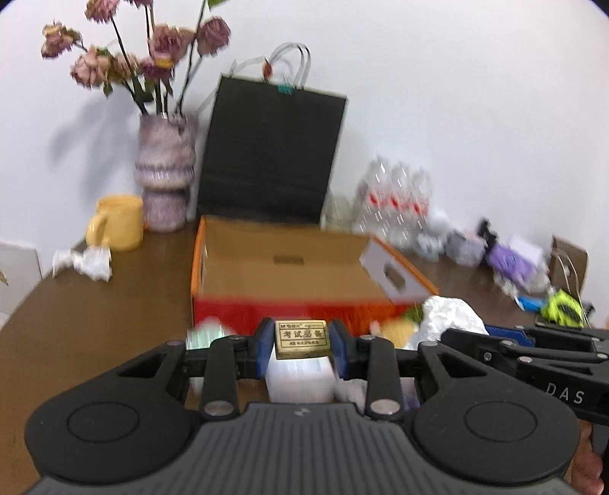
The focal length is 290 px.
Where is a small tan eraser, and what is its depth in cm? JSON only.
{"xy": [301, 338], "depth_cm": 13.0}
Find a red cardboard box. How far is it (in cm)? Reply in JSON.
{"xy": [289, 266], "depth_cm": 51.4}
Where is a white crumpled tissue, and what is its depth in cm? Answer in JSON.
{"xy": [86, 262], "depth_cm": 35.1}
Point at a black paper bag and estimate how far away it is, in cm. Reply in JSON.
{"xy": [266, 152], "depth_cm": 51.3}
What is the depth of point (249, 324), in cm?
29.4
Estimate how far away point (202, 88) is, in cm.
52.3
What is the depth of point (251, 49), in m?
0.50
